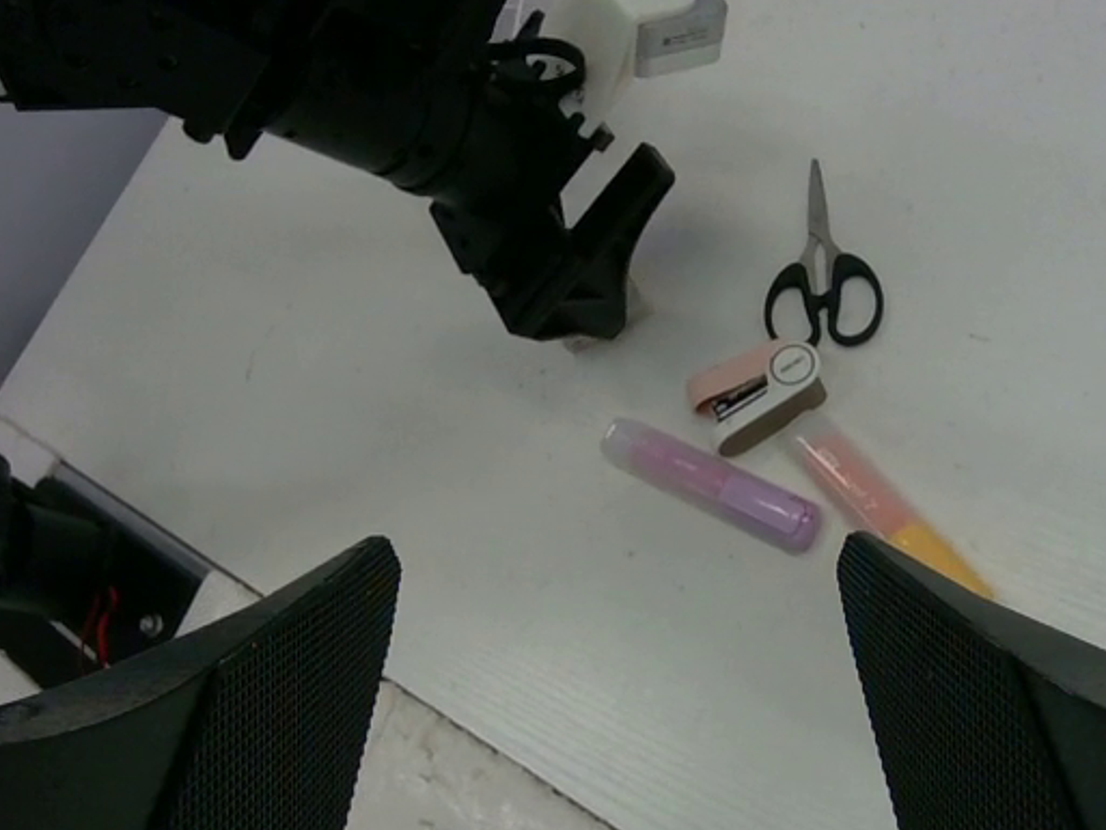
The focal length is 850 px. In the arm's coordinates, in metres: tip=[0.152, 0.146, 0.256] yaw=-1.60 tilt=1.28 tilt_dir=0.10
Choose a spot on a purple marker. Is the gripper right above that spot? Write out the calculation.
Purple marker: pixel (749, 503)
Spot straight below the gripper: (853, 672)
Error right in the picture ≈ -0.038 m
Error up in the picture ≈ 0.076 m
Picture right, in the arm's axes = (cos(yaw), sin(yaw)) = (cos(-1.60), sin(-1.60)) = (-0.029, -1.000)
Picture up, in the arm's axes = (-sin(yaw), cos(yaw)) = (1.000, -0.029)
Move = error right * picture right + error up * picture up = -0.038 * (-0.029, -1.000) + 0.076 * (1.000, -0.029) = (0.077, 0.036) m
Target = tip + move = (0.152, 0.146) + (0.077, 0.036) = (0.229, 0.182) m
Length of the move = sqrt(0.077^2 + 0.036^2) = 0.085 m
Lined up (within 0.02 m)? 0.085 >= 0.02, so no
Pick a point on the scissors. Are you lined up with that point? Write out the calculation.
Scissors: pixel (846, 268)
Spot straight below the gripper: (853, 672)
Error right in the picture ≈ 0.016 m
Error up in the picture ≈ 0.197 m
Picture right, in the arm's axes = (cos(yaw), sin(yaw)) = (cos(-1.60), sin(-1.60)) = (-0.029, -1.000)
Picture up, in the arm's axes = (-sin(yaw), cos(yaw)) = (1.000, -0.029)
Move = error right * picture right + error up * picture up = 0.016 * (-0.029, -1.000) + 0.197 * (1.000, -0.029) = (0.197, -0.022) m
Target = tip + move = (0.152, 0.146) + (0.197, -0.022) = (0.349, 0.124) m
Length of the move = sqrt(0.197^2 + (-0.022)^2) = 0.198 m
Lined up (within 0.02 m)? 0.198 >= 0.02, so no
